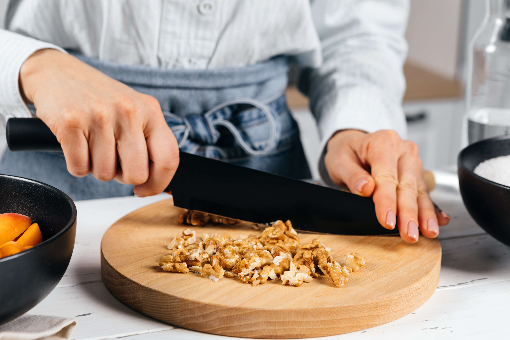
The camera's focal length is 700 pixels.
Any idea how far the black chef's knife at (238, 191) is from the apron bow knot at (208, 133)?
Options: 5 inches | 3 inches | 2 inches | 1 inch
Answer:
5 inches
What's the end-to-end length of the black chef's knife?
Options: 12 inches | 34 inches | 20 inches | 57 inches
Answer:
12 inches
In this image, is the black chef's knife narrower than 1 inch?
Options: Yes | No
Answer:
No
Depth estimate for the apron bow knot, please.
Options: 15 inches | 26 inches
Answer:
26 inches
